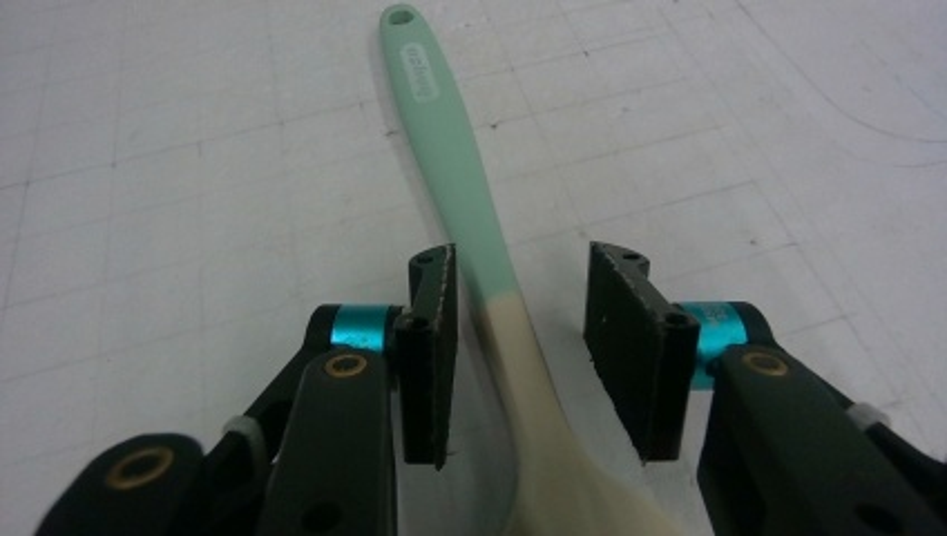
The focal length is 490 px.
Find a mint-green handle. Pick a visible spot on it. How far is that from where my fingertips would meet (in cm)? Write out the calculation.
Where the fingertips would meet: at (510, 304), depth ≈ 11.2 cm
Mint-green handle: at (429, 101), depth ≈ 13.6 cm
Ahead = object depth - fingertip depth = 13.6 - 11.2 = 2.4 cm
Right of the fingertips ≈ -2.1 cm
Down from the fingertips ≈ -5.5 cm
Distance = √(ahead² + right² + down²) = √(2.4² + (-2.1)² + (-5.5)²) = 6.4 cm
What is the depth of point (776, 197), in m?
0.12
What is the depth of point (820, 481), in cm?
4.6
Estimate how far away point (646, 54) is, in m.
0.15
